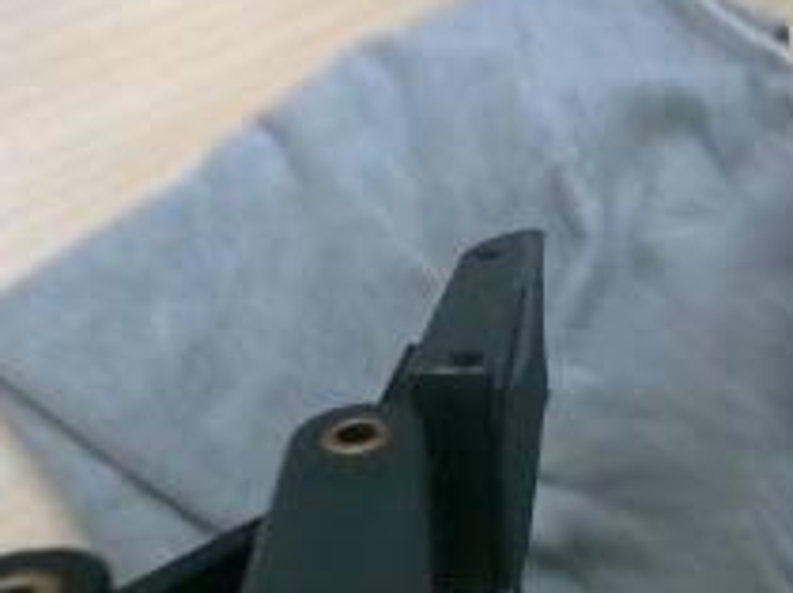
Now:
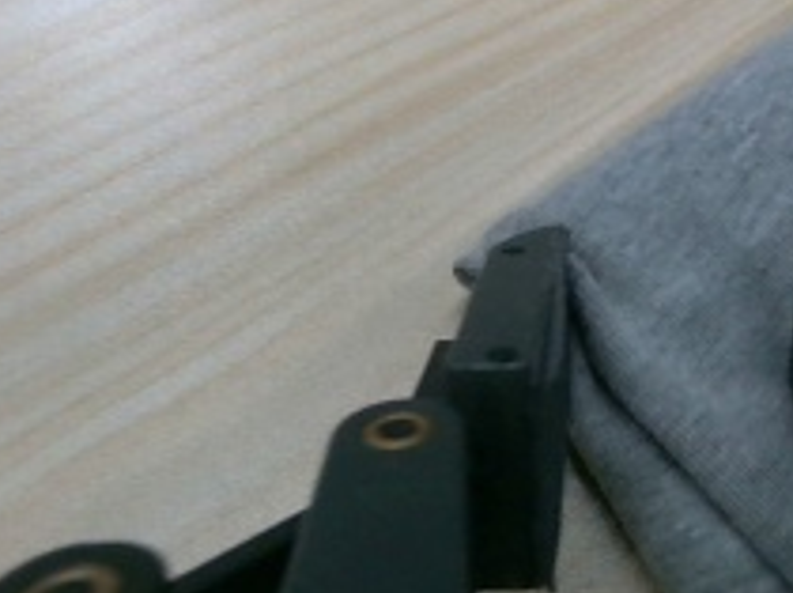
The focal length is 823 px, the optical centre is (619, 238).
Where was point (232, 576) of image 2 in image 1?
on the gripper
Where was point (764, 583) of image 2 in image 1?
[146, 489]
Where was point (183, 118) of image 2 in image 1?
out of view
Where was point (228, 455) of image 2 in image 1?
out of view
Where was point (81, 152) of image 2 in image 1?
out of view
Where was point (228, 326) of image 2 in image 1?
out of view
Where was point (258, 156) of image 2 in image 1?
out of view
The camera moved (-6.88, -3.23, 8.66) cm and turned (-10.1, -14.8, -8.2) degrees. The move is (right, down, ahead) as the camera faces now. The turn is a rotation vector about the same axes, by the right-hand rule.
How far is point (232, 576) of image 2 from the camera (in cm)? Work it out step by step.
Same point in image 1: it moves with the camera, so can't triangulate
Estimated depth ≈ 6.2 cm
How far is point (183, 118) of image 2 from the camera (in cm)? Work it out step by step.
Same point in image 1: out of view, so can't triangulate
Estimated depth ≈ 12.9 cm
